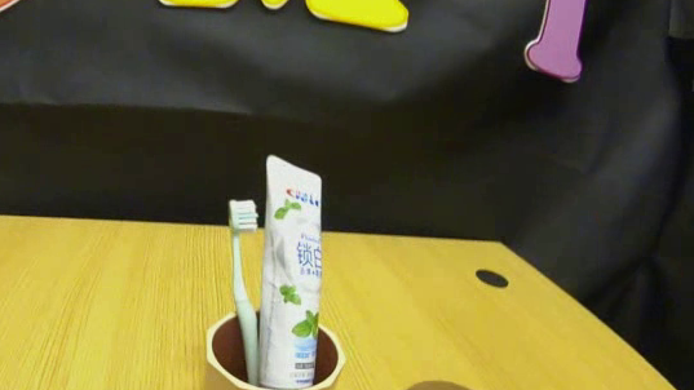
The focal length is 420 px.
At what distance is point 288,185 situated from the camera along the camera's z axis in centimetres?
23.4

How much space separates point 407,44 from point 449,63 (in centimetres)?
7.0

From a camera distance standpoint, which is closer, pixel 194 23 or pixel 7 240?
pixel 7 240

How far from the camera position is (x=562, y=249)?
0.751m

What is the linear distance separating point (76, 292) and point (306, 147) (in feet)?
1.158

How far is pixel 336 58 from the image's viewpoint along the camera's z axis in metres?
0.530

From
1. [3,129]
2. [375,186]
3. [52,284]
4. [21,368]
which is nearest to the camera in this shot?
[21,368]

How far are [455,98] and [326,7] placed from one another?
9.35 inches

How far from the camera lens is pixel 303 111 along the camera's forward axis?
20.98 inches

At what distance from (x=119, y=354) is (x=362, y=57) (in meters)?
0.492

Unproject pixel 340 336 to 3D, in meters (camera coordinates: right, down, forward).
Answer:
(-0.003, 0.142, 0.349)

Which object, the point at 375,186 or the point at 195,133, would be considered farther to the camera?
the point at 375,186

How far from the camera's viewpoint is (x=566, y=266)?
2.466 ft

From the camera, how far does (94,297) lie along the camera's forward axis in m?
0.323

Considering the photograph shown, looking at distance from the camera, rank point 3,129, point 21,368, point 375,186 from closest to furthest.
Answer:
point 21,368
point 3,129
point 375,186

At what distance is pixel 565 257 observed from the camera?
29.56 inches

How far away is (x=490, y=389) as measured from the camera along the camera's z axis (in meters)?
0.304

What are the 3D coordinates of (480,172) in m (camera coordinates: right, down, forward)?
(0.220, -0.048, 0.660)

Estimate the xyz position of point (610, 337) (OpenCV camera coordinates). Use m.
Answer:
(0.370, 0.190, 0.446)

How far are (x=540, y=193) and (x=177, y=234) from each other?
0.628m

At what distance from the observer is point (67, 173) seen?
0.453m

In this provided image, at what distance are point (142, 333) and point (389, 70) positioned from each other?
479 millimetres
